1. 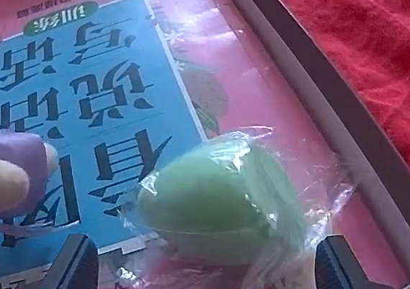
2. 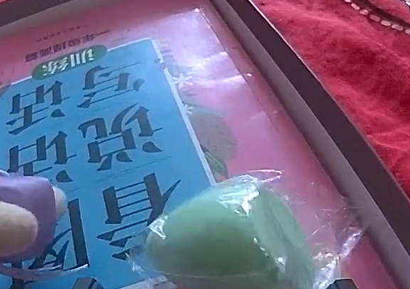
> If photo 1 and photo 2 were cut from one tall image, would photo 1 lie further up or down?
down
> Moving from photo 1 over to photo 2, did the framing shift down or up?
up
